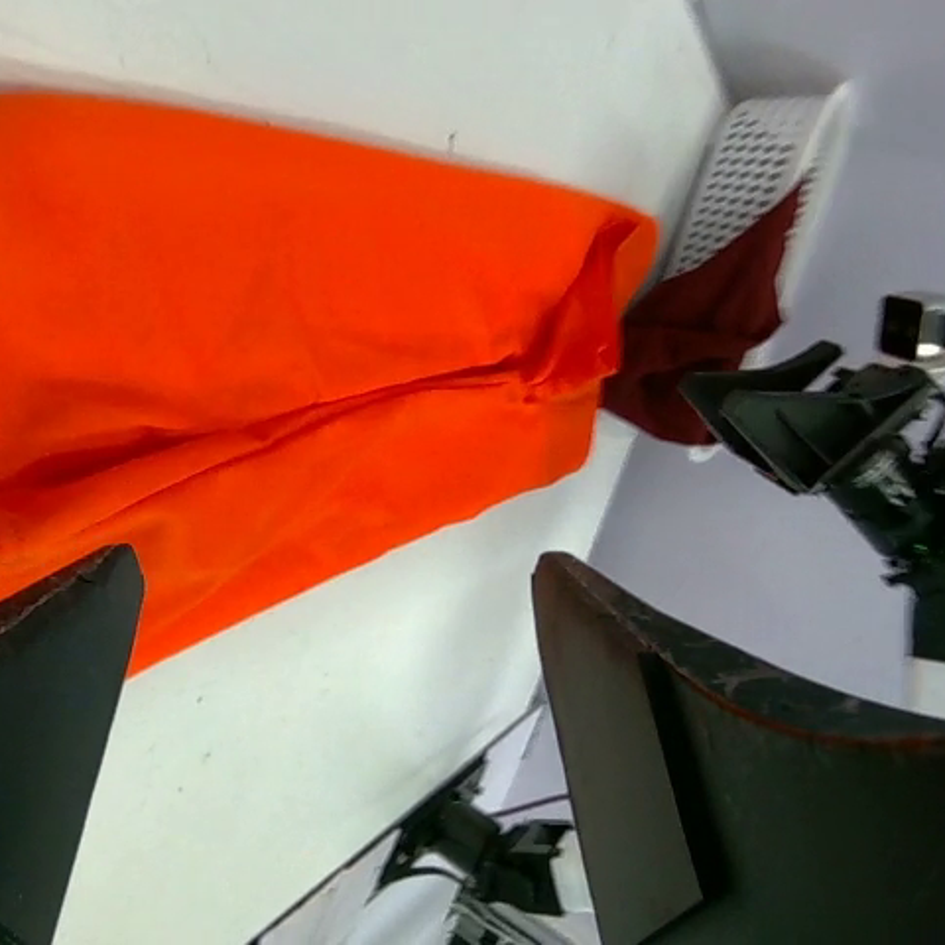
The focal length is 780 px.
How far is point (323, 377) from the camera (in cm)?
33.6
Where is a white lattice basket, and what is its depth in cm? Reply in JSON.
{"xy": [776, 142], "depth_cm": 65.4}
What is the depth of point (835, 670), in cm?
85.7
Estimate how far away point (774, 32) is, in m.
0.58
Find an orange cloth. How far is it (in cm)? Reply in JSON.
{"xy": [254, 353], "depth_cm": 29.6}
